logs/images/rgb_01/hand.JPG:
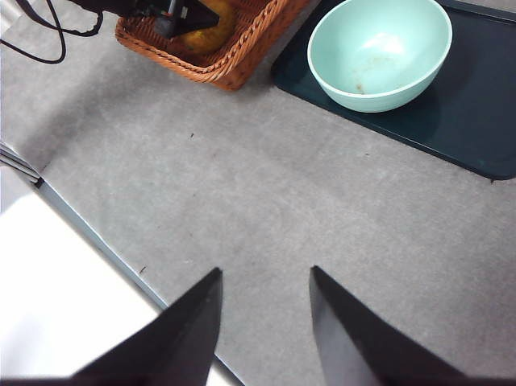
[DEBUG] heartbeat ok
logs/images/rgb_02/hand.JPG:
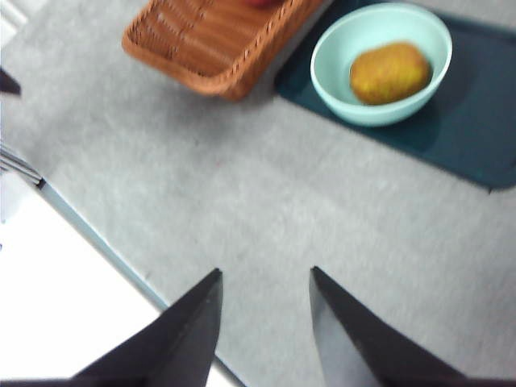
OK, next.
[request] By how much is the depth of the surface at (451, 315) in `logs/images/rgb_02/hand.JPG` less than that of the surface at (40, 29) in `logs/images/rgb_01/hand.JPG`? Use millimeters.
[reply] 335 mm.
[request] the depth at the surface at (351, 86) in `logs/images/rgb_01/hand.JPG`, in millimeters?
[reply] About 372 mm.
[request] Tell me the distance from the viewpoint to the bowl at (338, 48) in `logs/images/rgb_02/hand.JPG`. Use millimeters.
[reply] About 371 mm.
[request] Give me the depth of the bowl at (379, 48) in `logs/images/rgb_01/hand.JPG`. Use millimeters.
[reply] About 374 mm.
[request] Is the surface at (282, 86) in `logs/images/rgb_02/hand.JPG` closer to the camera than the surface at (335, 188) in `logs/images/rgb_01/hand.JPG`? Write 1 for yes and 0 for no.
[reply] 0
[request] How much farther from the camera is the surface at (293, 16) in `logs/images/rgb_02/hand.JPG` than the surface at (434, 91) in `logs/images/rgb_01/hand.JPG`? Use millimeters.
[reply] 52 mm.
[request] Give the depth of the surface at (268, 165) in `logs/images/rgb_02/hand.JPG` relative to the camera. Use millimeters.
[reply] About 387 mm.
